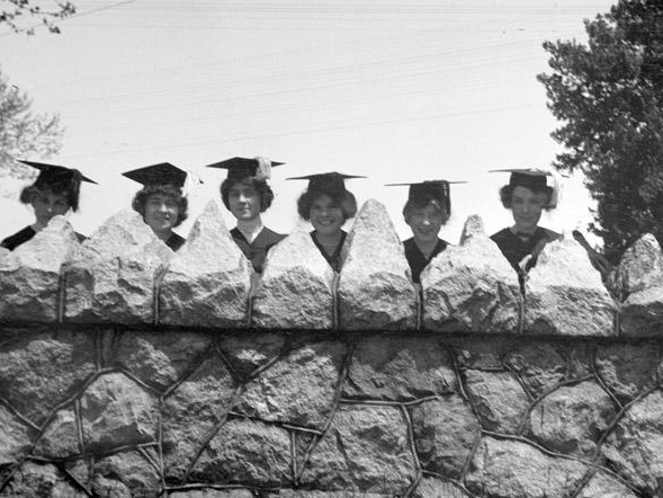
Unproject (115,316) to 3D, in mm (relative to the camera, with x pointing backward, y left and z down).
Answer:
(-3110, 785, 244)

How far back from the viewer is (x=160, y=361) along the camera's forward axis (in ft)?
10.4

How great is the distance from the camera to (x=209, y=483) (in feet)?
10.3

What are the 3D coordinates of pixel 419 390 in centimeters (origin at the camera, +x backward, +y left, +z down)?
(-317, -33, 53)

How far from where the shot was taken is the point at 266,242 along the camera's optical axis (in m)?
5.76

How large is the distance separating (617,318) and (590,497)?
0.69 metres

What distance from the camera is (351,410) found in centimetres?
315

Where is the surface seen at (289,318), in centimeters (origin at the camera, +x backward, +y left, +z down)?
(-310, 15, 25)

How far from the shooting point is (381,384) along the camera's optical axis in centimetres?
316

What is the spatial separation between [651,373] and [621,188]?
13162 millimetres

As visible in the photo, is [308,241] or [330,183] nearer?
[308,241]

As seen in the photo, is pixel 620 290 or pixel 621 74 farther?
pixel 621 74

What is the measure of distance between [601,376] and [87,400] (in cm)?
195

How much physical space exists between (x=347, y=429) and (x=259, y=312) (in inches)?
21.6

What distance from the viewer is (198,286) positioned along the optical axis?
3.09 metres

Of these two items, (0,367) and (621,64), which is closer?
(0,367)

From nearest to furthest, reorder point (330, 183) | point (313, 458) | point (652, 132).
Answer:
point (313, 458)
point (330, 183)
point (652, 132)

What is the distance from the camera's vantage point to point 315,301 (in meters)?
3.10

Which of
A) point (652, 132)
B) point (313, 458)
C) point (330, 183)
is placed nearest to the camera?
point (313, 458)

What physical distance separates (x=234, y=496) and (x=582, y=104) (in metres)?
14.5

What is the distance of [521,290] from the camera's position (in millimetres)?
3191

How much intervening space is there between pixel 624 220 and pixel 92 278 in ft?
46.1

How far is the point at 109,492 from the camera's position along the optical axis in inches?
124
